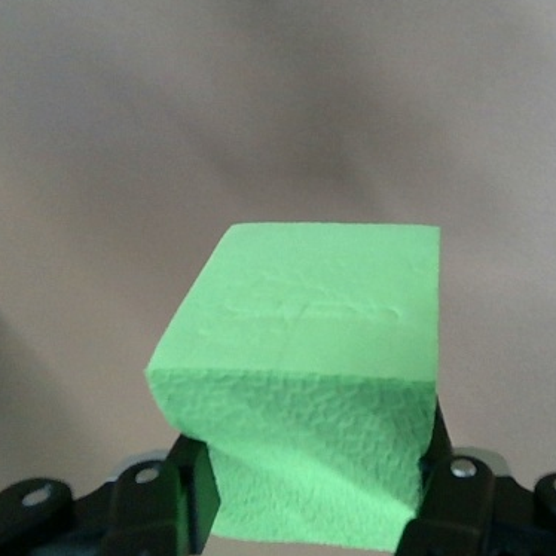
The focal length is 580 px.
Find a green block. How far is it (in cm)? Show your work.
Pixel: (293, 360)
Opposite edges: (149, 381), (434, 388)
Span in pixels = sqrt((434 - 149)**2 + (388 - 381)**2) = 285 px
True span ~ 5.6 cm
Depth = focal length * true span / span in pixels = 580 * 5.6 / 285 = 11.4 cm
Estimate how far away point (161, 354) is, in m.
0.114
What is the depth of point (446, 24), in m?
0.264
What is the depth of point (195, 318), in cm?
12.3
